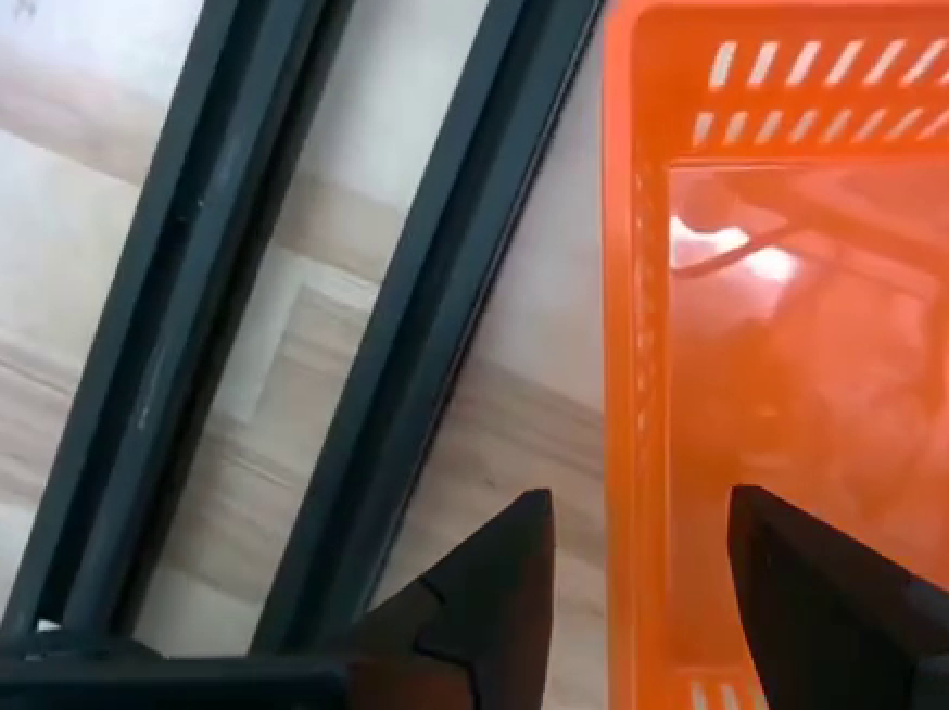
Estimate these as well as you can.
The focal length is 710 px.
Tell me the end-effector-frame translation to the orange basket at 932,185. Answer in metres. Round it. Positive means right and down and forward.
[0.07, -0.05, 0.07]
